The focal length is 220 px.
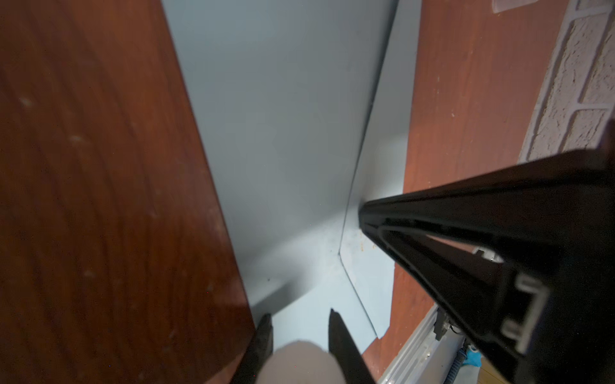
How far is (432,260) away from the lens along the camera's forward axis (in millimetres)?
98

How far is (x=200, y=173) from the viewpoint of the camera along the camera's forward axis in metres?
0.063

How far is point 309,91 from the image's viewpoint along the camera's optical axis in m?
0.079

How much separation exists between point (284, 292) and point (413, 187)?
0.394 ft

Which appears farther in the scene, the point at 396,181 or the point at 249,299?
the point at 396,181

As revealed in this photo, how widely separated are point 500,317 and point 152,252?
113mm

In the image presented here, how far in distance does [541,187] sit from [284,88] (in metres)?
0.085

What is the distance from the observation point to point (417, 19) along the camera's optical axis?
0.363 feet

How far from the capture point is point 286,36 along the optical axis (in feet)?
0.225

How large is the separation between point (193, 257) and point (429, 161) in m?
0.172

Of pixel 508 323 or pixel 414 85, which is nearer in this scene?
pixel 508 323

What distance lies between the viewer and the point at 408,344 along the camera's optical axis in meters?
0.272

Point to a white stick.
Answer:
(299, 362)

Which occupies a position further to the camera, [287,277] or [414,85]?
[414,85]

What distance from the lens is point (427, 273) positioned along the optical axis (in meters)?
0.095

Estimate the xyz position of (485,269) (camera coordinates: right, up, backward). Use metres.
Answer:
(0.080, -0.028, -0.094)

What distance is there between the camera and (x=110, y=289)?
56 mm

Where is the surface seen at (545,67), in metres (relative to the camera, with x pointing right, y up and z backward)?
(0.427, 0.218, -0.381)
